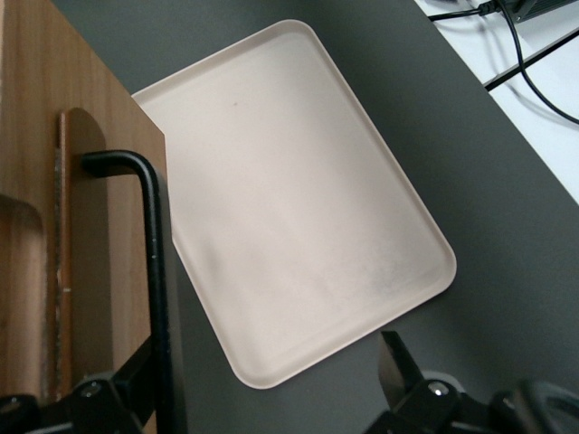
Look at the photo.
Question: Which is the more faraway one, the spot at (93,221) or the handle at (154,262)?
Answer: The spot at (93,221) is the more distant one.

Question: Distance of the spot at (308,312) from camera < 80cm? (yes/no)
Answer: yes

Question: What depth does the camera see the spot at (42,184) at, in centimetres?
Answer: Approximately 13cm.

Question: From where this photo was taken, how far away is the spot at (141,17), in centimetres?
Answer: It's about 47cm away.

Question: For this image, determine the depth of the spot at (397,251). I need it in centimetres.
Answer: It's 39cm away.

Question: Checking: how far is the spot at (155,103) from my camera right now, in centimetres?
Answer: It's 44cm away.

